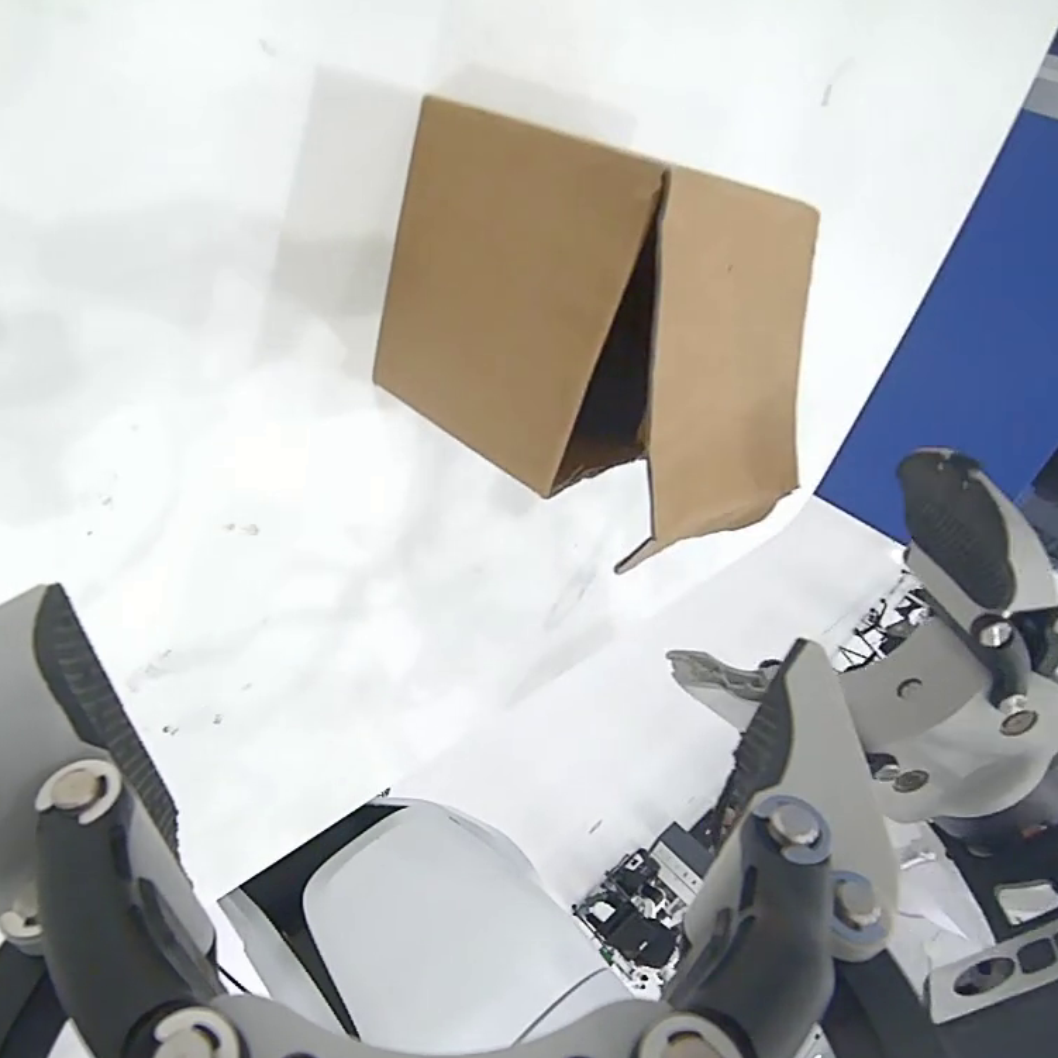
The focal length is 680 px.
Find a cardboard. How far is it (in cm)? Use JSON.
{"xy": [582, 306], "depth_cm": 16.2}
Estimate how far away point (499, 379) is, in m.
0.187
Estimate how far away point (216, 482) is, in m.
0.209
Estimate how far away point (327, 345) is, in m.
0.205
